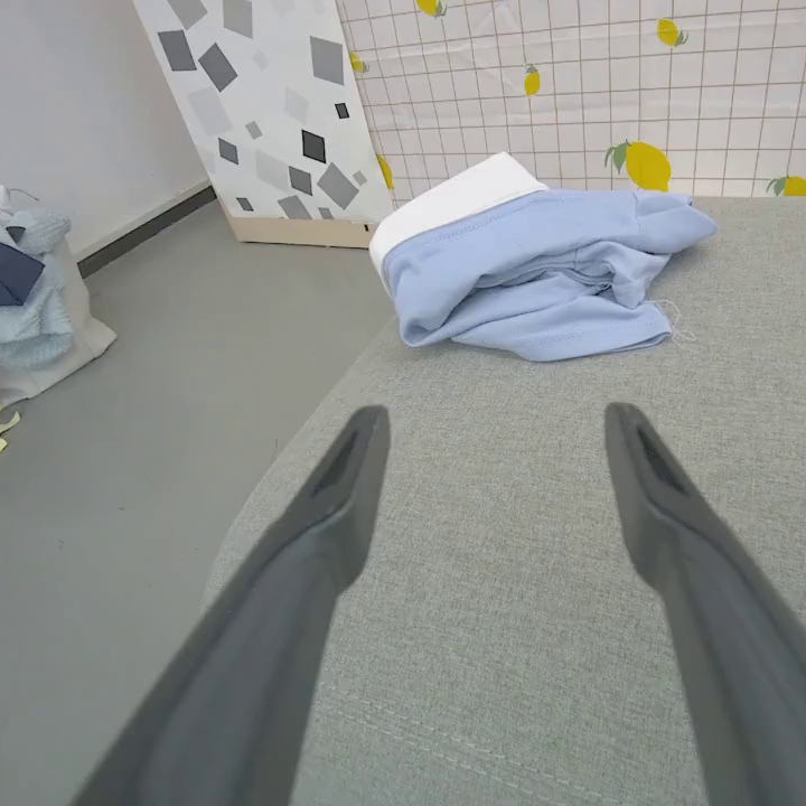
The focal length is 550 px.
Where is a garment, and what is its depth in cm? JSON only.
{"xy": [517, 261], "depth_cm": 35.6}
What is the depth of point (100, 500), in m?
0.905
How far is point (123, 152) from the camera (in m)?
1.616
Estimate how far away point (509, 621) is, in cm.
24.8
